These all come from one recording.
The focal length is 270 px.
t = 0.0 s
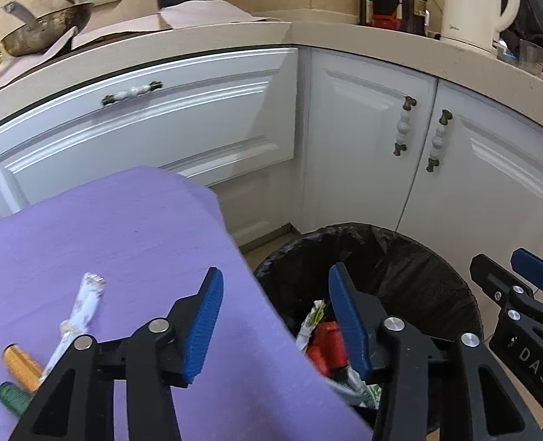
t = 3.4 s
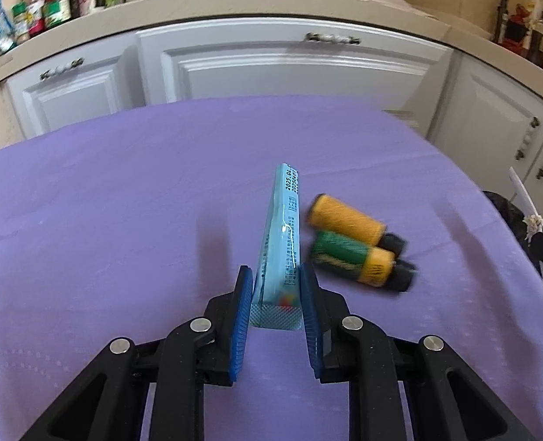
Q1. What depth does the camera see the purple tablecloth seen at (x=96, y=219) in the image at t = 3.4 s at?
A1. About 0.187 meters.

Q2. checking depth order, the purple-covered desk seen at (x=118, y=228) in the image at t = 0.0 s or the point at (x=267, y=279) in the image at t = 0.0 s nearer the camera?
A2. The purple-covered desk seen at (x=118, y=228) in the image at t = 0.0 s.

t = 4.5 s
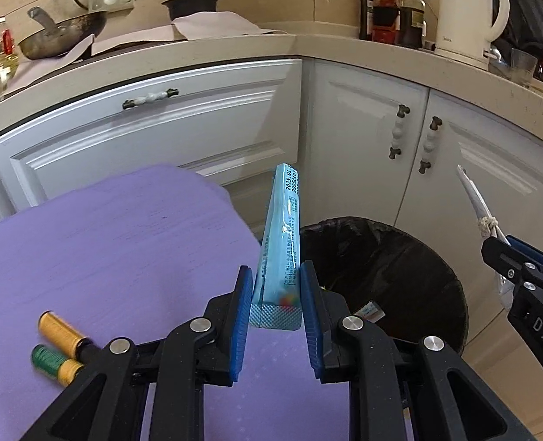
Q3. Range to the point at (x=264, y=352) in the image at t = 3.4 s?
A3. About 0.130 meters.

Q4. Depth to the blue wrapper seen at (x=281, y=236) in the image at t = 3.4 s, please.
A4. About 0.126 meters.

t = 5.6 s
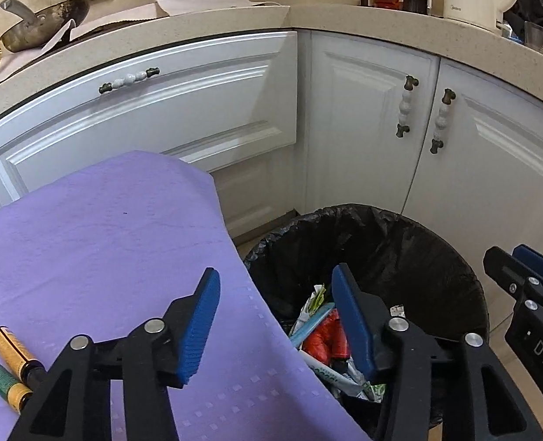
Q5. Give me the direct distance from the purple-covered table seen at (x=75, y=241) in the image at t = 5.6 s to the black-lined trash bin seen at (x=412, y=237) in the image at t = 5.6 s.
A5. About 0.368 meters.

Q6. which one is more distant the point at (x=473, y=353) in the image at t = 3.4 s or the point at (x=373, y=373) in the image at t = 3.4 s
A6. The point at (x=473, y=353) in the image at t = 3.4 s.

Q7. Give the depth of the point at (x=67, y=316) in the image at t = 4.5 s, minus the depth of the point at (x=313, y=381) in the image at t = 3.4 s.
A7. 0.053 meters.

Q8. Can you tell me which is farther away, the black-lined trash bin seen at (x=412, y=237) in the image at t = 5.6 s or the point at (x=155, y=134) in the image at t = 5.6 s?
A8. The point at (x=155, y=134) in the image at t = 5.6 s.

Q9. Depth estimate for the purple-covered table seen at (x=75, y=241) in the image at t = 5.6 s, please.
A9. About 0.196 meters.

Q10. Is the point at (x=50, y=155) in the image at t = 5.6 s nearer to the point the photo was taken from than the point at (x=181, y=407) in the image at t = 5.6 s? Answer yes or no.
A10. No.

